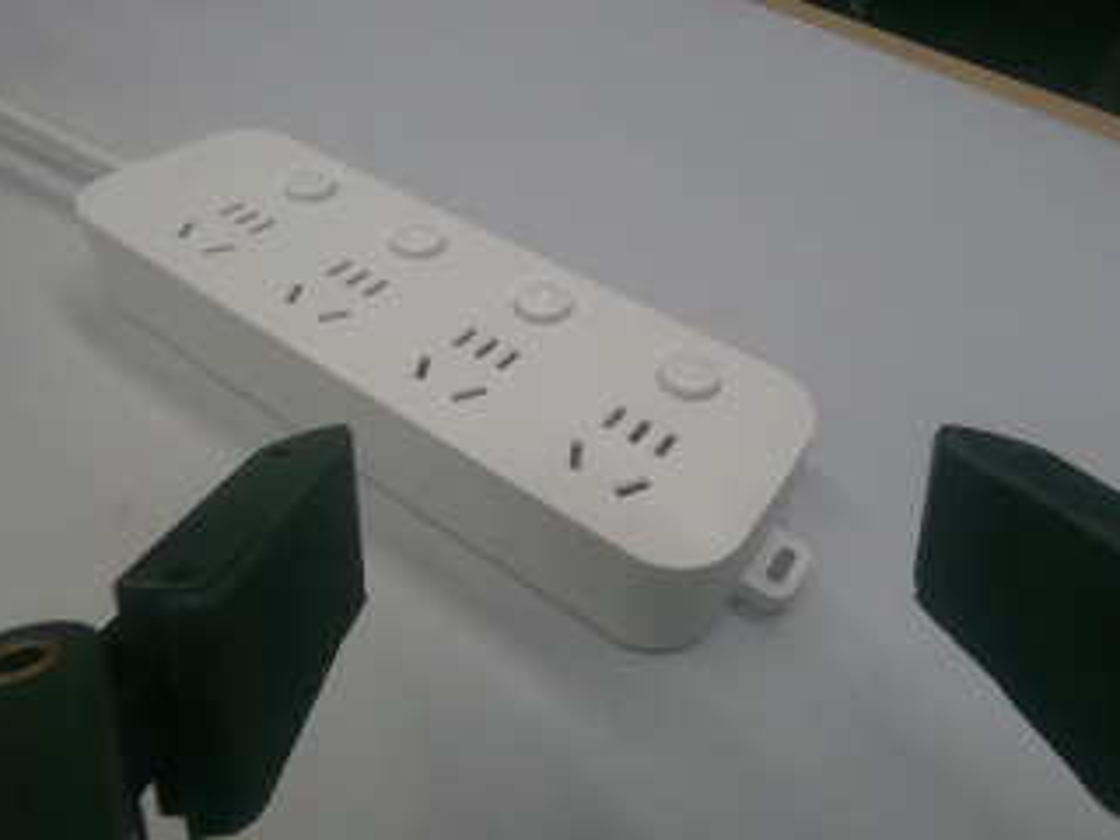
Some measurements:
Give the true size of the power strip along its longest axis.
It's 21.0 cm long.
